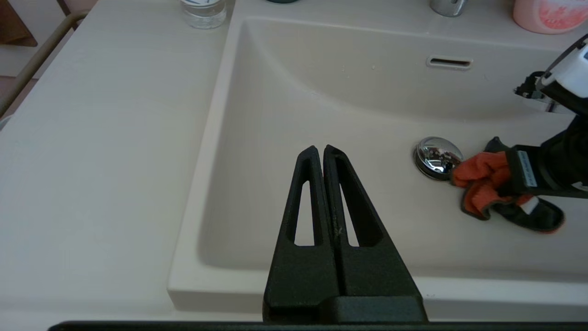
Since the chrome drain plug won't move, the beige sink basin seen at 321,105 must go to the right in the image to meet it.
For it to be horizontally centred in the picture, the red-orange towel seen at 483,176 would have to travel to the left.
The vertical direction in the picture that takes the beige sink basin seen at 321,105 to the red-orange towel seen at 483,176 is down.
